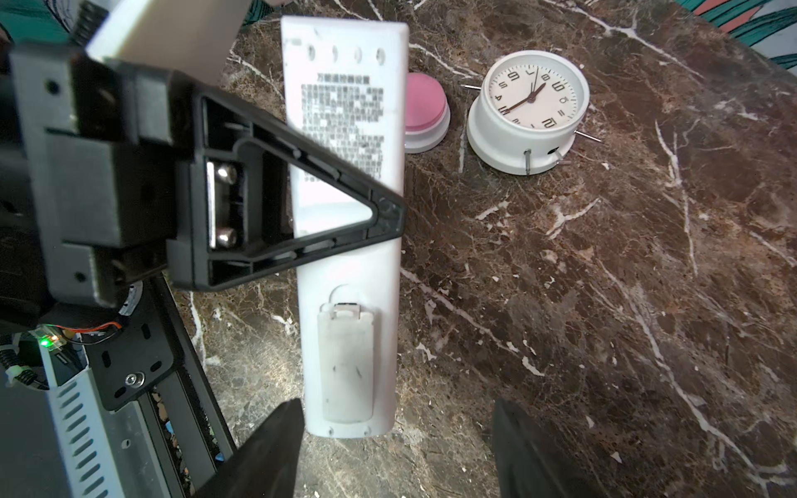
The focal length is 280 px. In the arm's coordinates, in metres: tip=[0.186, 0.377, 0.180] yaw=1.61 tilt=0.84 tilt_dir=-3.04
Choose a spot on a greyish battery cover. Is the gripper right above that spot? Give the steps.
Greyish battery cover: at (345, 367)
Going straight down, the gripper lands at: (399, 402)
Offset right in the image ≈ -0.023 m
Offset up in the image ≈ 0.016 m
Image right, in the arm's axes = (cos(yaw), sin(yaw)) = (cos(1.61), sin(1.61)) = (-0.039, 0.999)
Image up, in the arm's axes = (-sin(yaw), cos(yaw)) = (-0.999, -0.039)
Move = offset right · image right + offset up · image up = -0.023 · (-0.039, 0.999) + 0.016 · (-0.999, -0.039) = (-0.015, -0.024) m
New position = tip + move = (0.186, 0.377) + (-0.015, -0.024) = (0.171, 0.353) m
Distance to move = √((-0.015)² + (-0.024)²) = 0.028 m
Lined up (within 0.02 m)? 0.028 ≥ 0.02, so no
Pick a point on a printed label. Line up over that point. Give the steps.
Printed label: at (340, 111)
Going straight down, the gripper lands at: (399, 402)
Offset right in the image ≈ -0.019 m
Offset up in the image ≈ 0.103 m
Image right, in the arm's axes = (cos(yaw), sin(yaw)) = (cos(1.61), sin(1.61)) = (-0.039, 0.999)
Image up, in the arm's axes = (-sin(yaw), cos(yaw)) = (-0.999, -0.039)
Move = offset right · image right + offset up · image up = -0.019 · (-0.039, 0.999) + 0.103 · (-0.999, -0.039) = (-0.102, -0.023) m
New position = tip + move = (0.186, 0.377) + (-0.102, -0.023) = (0.084, 0.354) m
Distance to move = √((-0.102)² + (-0.023)²) = 0.105 m
Already lined up (within 0.02 m)? 0.105 ≥ 0.02, so no
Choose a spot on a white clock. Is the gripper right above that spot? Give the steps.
White clock: at (532, 97)
Going straight down, the gripper lands at: (399, 402)
Offset right in the image ≈ 0.134 m
Offset up in the image ≈ 0.254 m
Image right, in the arm's axes = (cos(yaw), sin(yaw)) = (cos(1.61), sin(1.61)) = (-0.039, 0.999)
Image up, in the arm's axes = (-sin(yaw), cos(yaw)) = (-0.999, -0.039)
Move = offset right · image right + offset up · image up = 0.134 · (-0.039, 0.999) + 0.254 · (-0.999, -0.039) = (-0.259, 0.124) m
New position = tip + move = (0.186, 0.377) + (-0.259, 0.124) = (-0.073, 0.501) m
Distance to move = √((-0.259)² + 0.124²) = 0.287 m
Lined up (within 0.02 m)? 0.287 ≥ 0.02, so no
